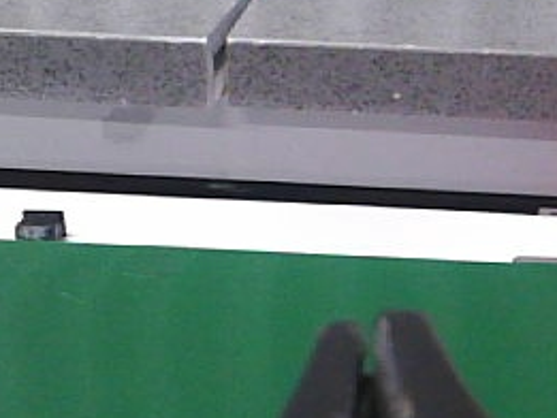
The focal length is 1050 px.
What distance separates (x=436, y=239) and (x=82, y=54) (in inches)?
8.14

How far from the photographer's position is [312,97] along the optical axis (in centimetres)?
54.1

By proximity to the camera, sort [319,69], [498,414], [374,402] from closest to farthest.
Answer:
[374,402], [498,414], [319,69]

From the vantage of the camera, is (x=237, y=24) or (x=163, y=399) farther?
(x=237, y=24)

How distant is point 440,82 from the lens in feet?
1.72

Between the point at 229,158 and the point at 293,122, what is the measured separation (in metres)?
0.04

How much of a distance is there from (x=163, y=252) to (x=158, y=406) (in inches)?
3.45

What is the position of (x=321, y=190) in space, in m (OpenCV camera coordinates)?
(0.024, -0.010, 0.583)

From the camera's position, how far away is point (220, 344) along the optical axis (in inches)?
13.63

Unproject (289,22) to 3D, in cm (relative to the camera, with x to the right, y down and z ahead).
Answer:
(0.5, -10.0, 56.1)

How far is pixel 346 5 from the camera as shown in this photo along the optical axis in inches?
23.18

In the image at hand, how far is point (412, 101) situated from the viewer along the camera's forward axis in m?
0.53

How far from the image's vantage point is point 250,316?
359mm

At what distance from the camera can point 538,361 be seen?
0.33 metres

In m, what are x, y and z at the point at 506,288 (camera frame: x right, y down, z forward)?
(0.080, 0.028, 0.368)

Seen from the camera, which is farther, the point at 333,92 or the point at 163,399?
the point at 333,92

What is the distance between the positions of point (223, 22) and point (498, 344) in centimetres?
28.3

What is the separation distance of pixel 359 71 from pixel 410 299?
194mm

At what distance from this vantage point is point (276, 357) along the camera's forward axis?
33.8 cm

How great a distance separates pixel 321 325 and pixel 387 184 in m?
0.23

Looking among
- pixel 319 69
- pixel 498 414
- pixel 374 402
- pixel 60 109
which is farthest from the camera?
pixel 60 109

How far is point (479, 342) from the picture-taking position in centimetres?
34.2

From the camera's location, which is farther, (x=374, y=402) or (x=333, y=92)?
(x=333, y=92)
